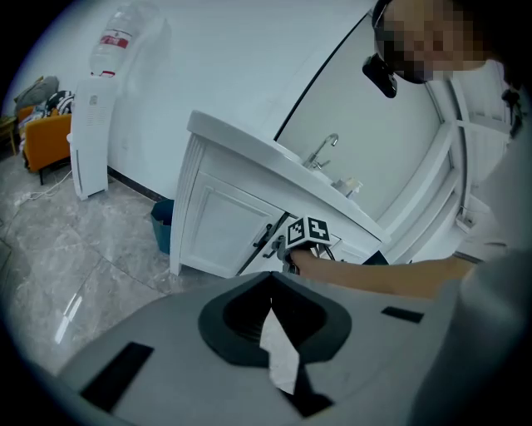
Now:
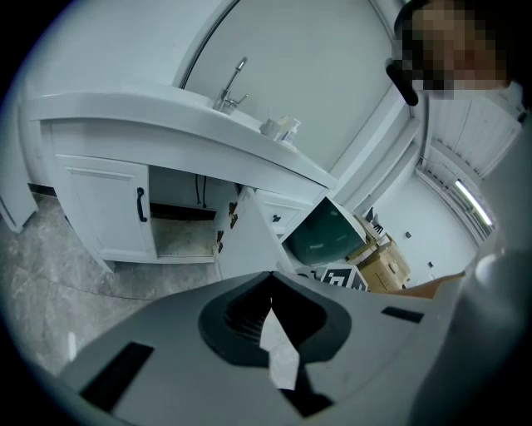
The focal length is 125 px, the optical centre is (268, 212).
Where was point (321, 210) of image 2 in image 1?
[373, 260]
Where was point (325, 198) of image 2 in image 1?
[378, 251]
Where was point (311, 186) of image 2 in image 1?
[370, 239]
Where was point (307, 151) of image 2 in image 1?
[359, 204]
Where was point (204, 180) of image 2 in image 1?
hidden
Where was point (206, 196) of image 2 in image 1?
hidden
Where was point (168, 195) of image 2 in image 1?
hidden
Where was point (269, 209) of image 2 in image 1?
[339, 253]
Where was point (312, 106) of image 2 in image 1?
[369, 166]
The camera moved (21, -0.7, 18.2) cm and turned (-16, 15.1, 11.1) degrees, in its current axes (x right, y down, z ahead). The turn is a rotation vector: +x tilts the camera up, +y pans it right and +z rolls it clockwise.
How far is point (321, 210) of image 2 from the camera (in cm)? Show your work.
Same point in image 1: (373, 260)
Lens distortion: too large to triangulate
Estimated depth ≈ 76.8 cm
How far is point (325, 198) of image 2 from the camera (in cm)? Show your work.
Same point in image 1: (378, 251)
Lens distortion: too large to triangulate
Estimated depth ≈ 69.8 cm
